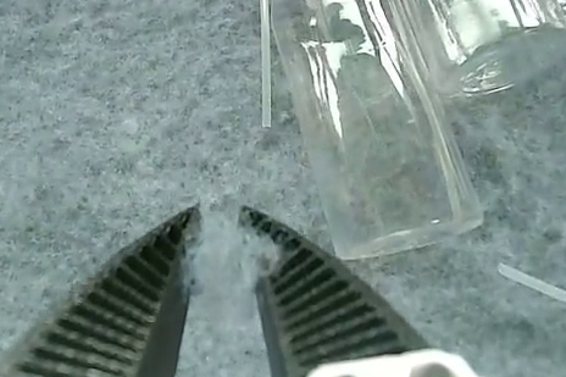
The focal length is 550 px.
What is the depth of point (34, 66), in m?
0.200
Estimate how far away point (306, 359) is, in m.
0.087
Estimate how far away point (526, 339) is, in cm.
16.3
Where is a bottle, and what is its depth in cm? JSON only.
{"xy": [389, 172], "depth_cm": 18.2}
